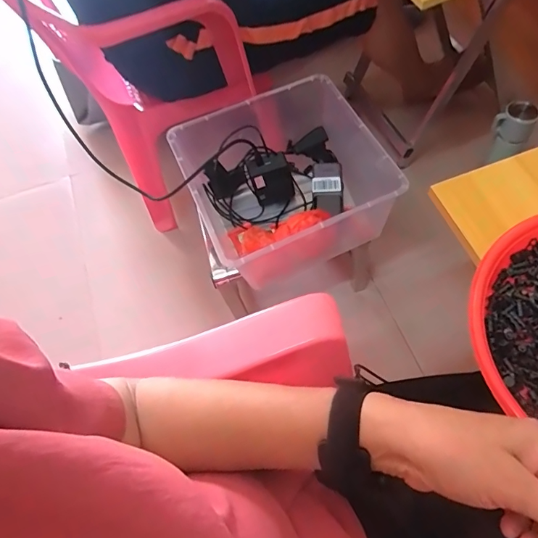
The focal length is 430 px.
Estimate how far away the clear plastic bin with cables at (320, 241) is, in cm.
75.5
